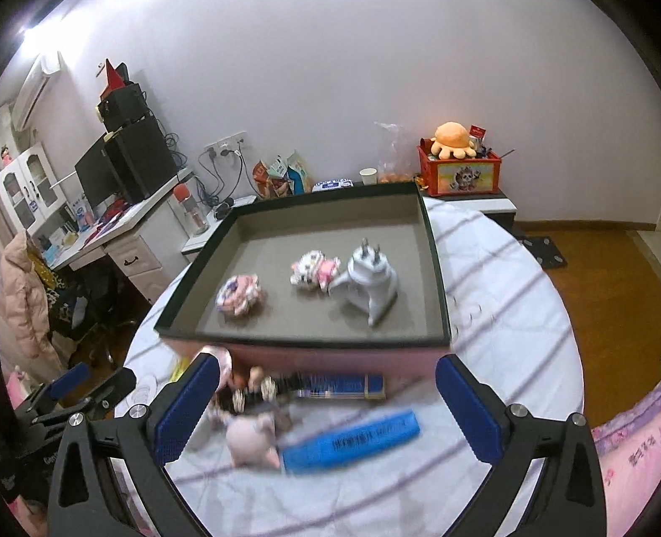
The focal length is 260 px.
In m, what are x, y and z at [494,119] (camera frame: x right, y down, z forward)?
(0.763, -0.708, 0.882)

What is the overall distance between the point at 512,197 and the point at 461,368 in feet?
4.853

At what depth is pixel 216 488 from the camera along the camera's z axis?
5.64 inches

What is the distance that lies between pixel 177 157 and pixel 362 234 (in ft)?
4.333

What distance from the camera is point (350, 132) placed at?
104.9 cm

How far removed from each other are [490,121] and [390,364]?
126.0 cm

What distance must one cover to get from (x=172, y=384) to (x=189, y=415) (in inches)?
0.52

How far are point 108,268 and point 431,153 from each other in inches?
79.81

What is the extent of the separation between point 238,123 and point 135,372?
3.814 ft

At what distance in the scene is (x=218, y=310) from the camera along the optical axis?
0.301 meters

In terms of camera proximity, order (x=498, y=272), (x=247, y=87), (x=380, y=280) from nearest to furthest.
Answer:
1. (x=380, y=280)
2. (x=498, y=272)
3. (x=247, y=87)

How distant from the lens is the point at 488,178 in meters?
0.881

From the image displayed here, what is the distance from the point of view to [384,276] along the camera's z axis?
0.226 meters

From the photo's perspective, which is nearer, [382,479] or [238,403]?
[382,479]

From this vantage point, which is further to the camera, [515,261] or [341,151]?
[341,151]

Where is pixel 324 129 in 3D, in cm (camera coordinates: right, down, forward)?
(-2.4, -63.0, 104.9)

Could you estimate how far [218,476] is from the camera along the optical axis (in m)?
0.152

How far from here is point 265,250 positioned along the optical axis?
0.373 meters

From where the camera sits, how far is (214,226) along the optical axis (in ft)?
3.766

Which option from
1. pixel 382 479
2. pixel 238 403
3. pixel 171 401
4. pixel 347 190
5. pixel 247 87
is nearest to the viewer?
pixel 171 401

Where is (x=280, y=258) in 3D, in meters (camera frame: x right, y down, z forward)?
(-0.068, -0.014, 0.350)

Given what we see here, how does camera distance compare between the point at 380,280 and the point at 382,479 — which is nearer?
the point at 382,479

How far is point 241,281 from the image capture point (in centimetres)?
28.7
